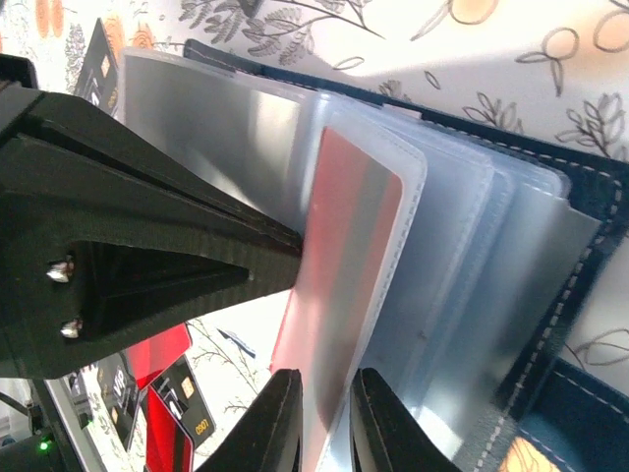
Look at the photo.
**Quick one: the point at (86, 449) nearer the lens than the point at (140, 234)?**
no

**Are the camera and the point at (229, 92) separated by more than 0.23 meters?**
no

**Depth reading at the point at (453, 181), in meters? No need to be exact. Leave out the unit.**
0.09

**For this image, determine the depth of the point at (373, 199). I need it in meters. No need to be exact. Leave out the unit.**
0.10

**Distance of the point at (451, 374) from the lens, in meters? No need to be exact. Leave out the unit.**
0.10

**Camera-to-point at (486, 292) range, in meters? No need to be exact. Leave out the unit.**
0.09

